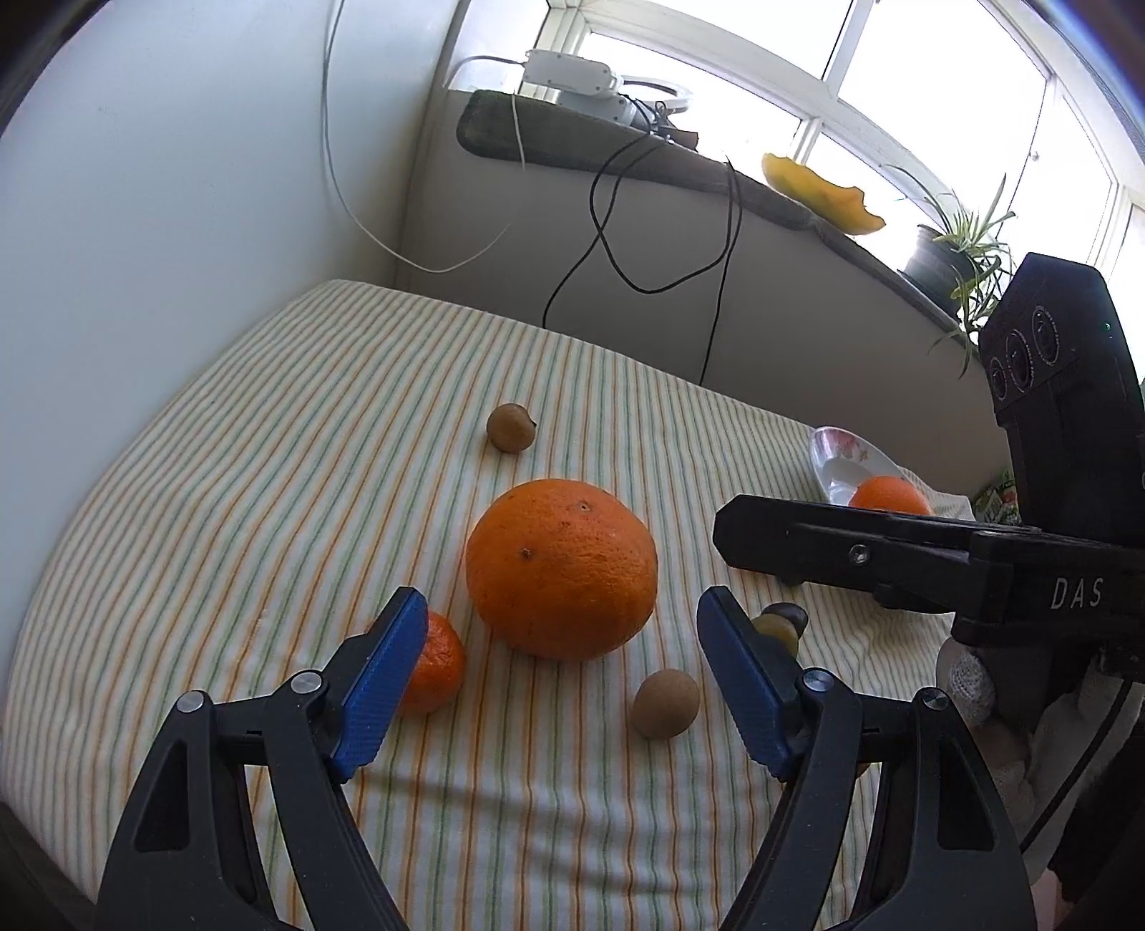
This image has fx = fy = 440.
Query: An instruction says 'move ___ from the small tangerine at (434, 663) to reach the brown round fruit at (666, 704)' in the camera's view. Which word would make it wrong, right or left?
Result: left
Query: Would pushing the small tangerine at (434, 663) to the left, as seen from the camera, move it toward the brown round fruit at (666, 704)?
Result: no
